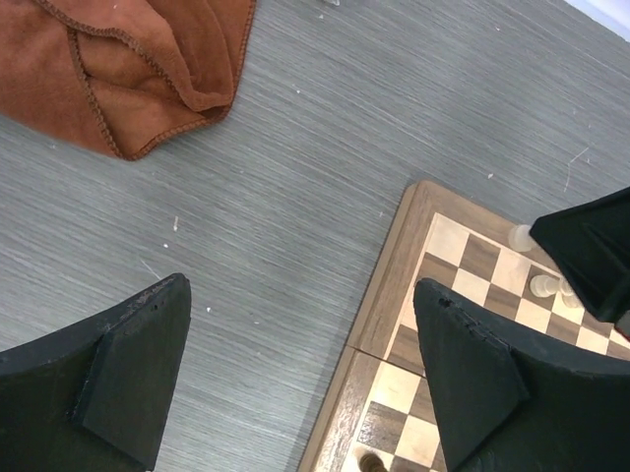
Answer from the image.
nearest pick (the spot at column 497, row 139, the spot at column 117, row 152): the spot at column 117, row 152
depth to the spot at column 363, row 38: 0.370 m
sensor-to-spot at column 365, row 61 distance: 0.367 m
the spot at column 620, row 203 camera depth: 0.196 m
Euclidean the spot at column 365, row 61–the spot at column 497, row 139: 0.140 m
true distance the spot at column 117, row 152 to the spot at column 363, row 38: 0.226 m
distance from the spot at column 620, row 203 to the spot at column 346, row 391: 0.202 m
